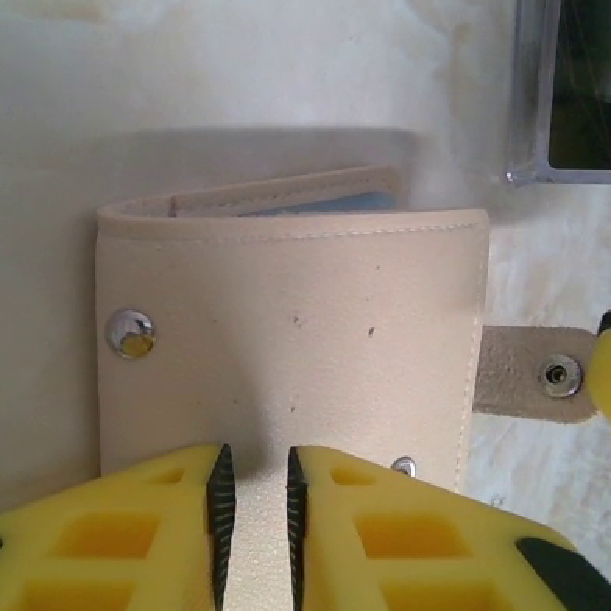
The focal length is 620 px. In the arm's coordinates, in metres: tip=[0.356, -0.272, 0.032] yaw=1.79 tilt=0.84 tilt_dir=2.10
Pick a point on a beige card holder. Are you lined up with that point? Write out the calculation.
Beige card holder: pixel (278, 315)
Where the gripper would land, going straight down: (254, 472)
Offset right in the image ≈ 0.004 m
Offset up in the image ≈ 0.025 m
Image right, in the arm's axes = (cos(yaw), sin(yaw)) = (cos(1.79), sin(1.79)) = (-0.217, 0.976)
Image up, in the arm's axes = (-sin(yaw), cos(yaw)) = (-0.976, -0.217)
Move = offset right × image right + offset up × image up = 0.004 × (-0.217, 0.976) + 0.025 × (-0.976, -0.217) = (-0.025, -0.002) m
New position = tip + move = (0.356, -0.272) + (-0.025, -0.002) = (0.331, -0.274) m
Distance to move = √((-0.025)² + (-0.002)²) = 0.025 m
Lined up (within 0.02 m)? 0.025 ≥ 0.02, so no
